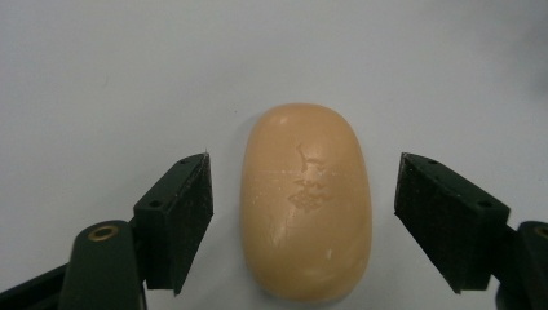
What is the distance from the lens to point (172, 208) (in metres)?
0.07

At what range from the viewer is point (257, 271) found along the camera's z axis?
110mm

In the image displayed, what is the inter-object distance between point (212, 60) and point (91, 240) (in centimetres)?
14.0

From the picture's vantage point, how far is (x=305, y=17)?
19.9 centimetres

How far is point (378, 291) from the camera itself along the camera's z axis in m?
0.12

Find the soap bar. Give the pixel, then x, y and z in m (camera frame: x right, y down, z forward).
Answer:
(306, 200), at (0.013, 0.019, 0.114)

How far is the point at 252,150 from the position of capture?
13.0 centimetres

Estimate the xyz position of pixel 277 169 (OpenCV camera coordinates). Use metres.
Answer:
(0.001, 0.006, 0.121)

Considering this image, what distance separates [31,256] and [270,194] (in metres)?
0.11

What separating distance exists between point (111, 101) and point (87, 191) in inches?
2.15

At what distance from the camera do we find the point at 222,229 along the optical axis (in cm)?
13.2

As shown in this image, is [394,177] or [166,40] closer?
[394,177]

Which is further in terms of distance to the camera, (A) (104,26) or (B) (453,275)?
(A) (104,26)

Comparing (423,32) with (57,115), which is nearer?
(57,115)

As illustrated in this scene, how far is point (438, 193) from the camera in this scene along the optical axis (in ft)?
0.25

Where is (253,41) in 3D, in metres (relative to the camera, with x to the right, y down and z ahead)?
(-0.013, -0.075, 0.186)

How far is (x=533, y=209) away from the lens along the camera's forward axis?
0.14 m

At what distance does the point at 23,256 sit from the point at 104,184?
0.04 meters
